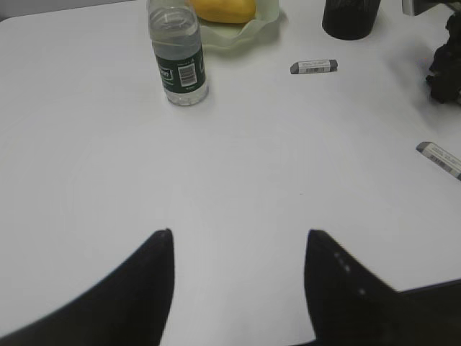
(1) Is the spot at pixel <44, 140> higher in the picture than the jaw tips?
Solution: yes
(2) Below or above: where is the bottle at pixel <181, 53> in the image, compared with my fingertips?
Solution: above
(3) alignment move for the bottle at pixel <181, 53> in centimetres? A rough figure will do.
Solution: left by 6, up by 4
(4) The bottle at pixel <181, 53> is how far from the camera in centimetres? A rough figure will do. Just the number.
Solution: 42
